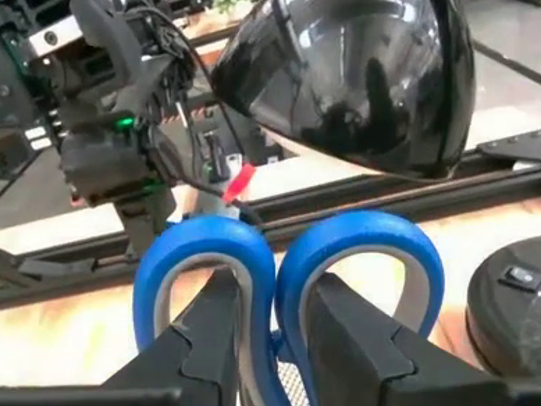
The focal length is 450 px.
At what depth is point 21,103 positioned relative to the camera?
0.191 meters

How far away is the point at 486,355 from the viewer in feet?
0.890

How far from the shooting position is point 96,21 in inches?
7.43

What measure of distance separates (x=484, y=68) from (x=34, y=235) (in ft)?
9.723

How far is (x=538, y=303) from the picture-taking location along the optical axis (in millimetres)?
269

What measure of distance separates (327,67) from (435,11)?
0.150 feet

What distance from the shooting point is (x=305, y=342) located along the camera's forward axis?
0.096 metres

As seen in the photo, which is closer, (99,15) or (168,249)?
(168,249)

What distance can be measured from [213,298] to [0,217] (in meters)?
3.153

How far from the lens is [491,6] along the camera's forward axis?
3.898m

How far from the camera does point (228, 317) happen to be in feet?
0.253

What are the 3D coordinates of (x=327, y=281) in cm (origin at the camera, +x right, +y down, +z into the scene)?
(1.2, 1.7, 9.8)

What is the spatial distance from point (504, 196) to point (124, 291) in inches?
13.86

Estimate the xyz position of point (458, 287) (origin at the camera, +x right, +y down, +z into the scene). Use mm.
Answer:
(134, 61, 333)

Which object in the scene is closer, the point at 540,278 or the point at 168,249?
the point at 168,249

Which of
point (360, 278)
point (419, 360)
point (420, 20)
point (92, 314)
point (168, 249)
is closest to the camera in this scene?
point (419, 360)

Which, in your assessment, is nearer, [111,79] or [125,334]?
[111,79]

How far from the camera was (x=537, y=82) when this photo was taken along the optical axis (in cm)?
250.5

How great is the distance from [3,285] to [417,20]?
0.464 meters

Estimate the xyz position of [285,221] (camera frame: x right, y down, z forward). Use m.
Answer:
(0.013, 0.018, 0.431)

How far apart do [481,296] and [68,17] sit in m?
0.276

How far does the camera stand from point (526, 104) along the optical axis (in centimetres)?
235.7

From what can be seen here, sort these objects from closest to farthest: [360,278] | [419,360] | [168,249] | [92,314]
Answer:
[419,360] → [168,249] → [360,278] → [92,314]
